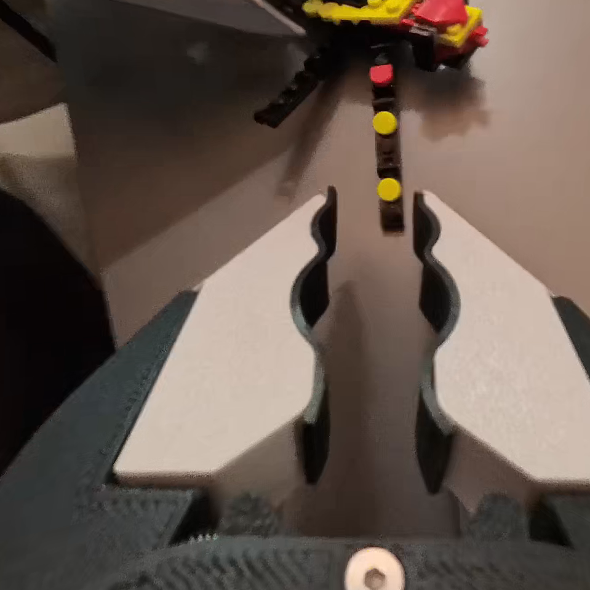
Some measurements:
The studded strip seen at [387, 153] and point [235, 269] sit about 9 centimetres from each other.
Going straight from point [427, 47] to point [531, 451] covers 14 centimetres.
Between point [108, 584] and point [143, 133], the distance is 19 centimetres.
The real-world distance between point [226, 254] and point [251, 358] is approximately 11 centimetres.
